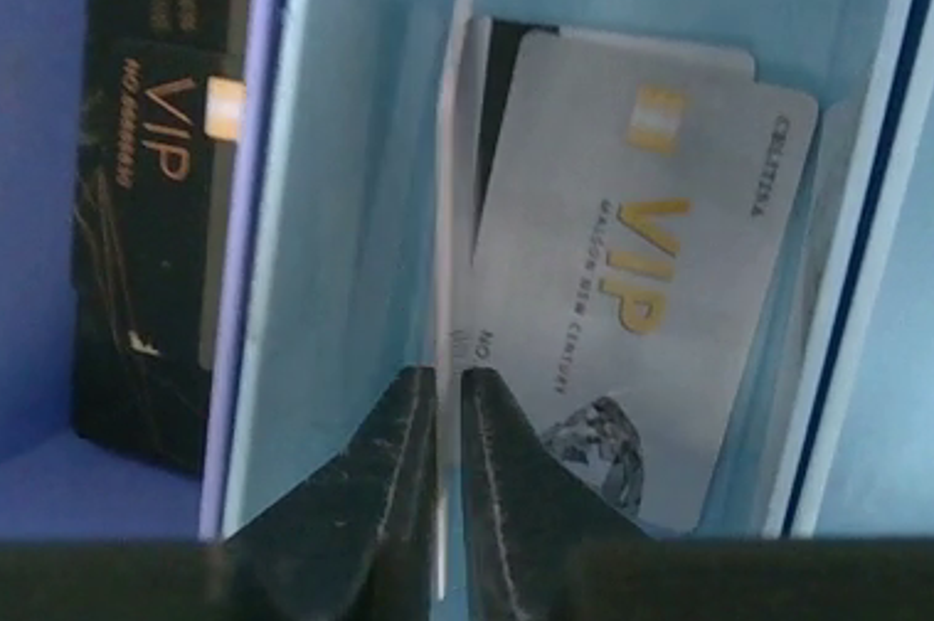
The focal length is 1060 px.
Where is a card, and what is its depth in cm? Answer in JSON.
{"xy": [649, 171], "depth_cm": 19.2}
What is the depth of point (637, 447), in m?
0.202
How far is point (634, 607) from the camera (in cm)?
3.3
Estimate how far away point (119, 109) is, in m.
0.207
